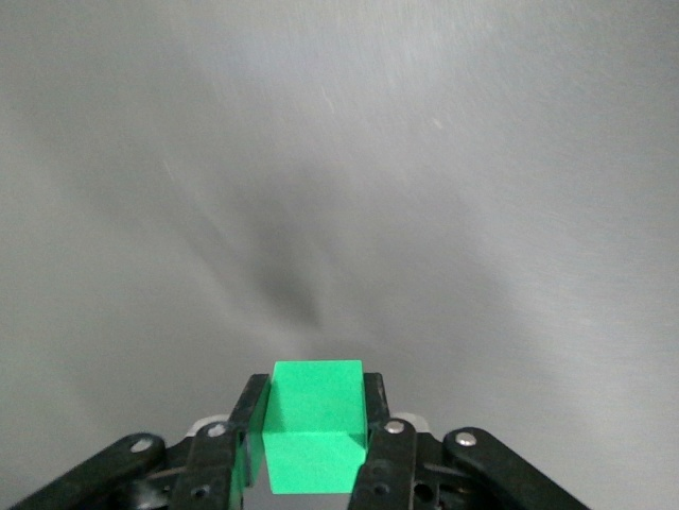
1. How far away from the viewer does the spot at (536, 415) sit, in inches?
8.8 inches
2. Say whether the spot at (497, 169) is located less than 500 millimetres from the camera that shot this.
Yes
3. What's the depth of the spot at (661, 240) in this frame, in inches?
7.4 inches
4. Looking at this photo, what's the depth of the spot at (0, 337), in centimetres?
25.7 centimetres
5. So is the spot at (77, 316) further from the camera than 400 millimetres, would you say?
No
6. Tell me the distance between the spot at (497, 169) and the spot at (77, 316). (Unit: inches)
9.8 inches
